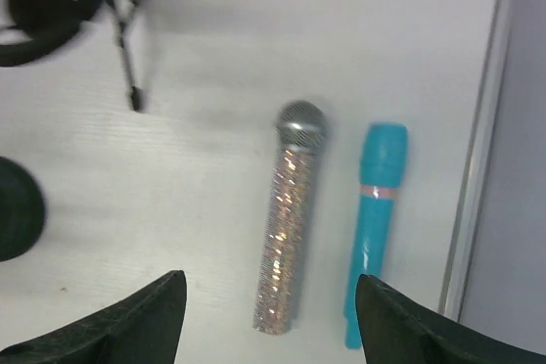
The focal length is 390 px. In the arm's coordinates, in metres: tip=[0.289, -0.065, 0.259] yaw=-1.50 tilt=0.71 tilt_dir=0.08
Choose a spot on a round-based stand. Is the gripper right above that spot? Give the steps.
Round-based stand: at (4, 198)
Where the gripper would land: (275, 215)
Offset right in the picture: about -0.284 m
Offset up in the picture: about 0.013 m
Picture right, in the arm's axes = (cos(yaw), sin(yaw)) = (cos(-1.50), sin(-1.50)) = (0.071, -0.997)
Picture up, in the arm's axes = (-sin(yaw), cos(yaw)) = (0.997, 0.071)
Move = offset right * picture right + offset up * picture up = -0.284 * (0.071, -0.997) + 0.013 * (0.997, 0.071) = (-0.007, 0.284) m
Target = tip + move = (0.289, -0.065) + (-0.007, 0.284) = (0.282, 0.219) m
Length of the move = sqrt((-0.007)^2 + 0.284^2) = 0.284 m
Lined up (within 0.02 m)? 0.284 >= 0.02, so no
